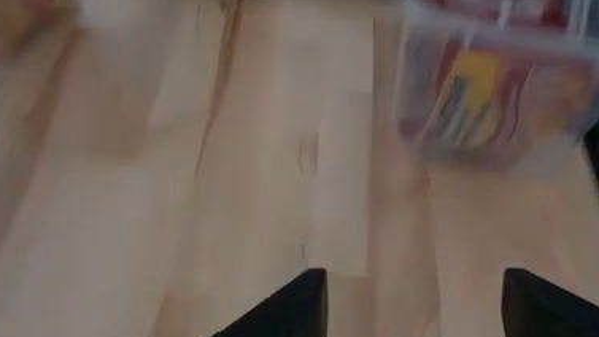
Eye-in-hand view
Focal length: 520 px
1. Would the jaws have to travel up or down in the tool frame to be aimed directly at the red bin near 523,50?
Up
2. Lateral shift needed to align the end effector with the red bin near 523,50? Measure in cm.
Right 8.3 centimetres
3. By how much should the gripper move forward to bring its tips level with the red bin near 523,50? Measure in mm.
Approx. 244 millimetres
